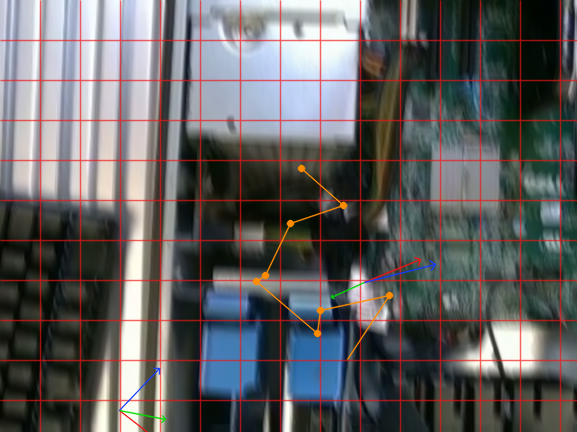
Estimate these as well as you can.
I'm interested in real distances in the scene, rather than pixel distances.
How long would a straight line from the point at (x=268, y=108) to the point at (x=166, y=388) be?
about 10.9 centimetres
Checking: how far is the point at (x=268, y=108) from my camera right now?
about 19.6 centimetres
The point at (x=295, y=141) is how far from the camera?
about 19.7 centimetres
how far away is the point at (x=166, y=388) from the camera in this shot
about 18.5 centimetres
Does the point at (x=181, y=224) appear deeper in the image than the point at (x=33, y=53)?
no
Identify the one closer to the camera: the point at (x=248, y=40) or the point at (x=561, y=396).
the point at (x=248, y=40)
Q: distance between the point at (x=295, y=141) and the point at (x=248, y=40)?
about 4.1 centimetres
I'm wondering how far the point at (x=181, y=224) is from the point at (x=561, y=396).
about 20.9 centimetres
